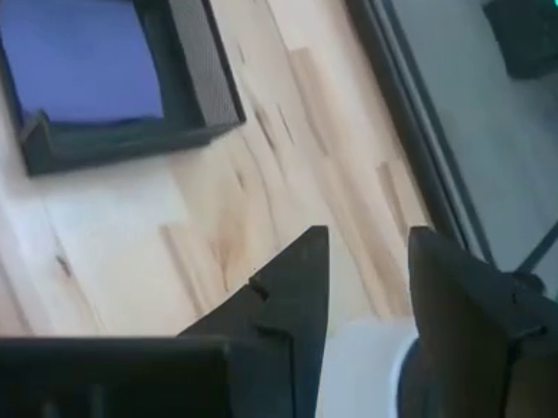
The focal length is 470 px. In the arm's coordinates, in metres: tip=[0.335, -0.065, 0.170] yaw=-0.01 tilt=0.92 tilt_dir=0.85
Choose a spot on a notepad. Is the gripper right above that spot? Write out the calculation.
Notepad: pixel (84, 74)
Going straight down, the gripper lands at: (114, 273)
Offset right in the image ≈ -0.031 m
Offset up in the image ≈ 0.105 m
Image right, in the arm's axes = (cos(yaw), sin(yaw)) = (cos(-0.01), sin(-0.01)) = (1.000, -0.010)
Image up, in the arm's axes = (-sin(yaw), cos(yaw)) = (0.010, 1.000)
Move = offset right · image right + offset up · image up = -0.031 · (1.000, -0.010) + 0.105 · (0.010, 1.000) = (-0.030, 0.105) m
New position = tip + move = (0.335, -0.065) + (-0.030, 0.105) = (0.305, 0.040) m
Length of the move = √((-0.030)² + 0.105²) = 0.109 m
Lined up (within 0.02 m)? 0.109 ≥ 0.02, so no
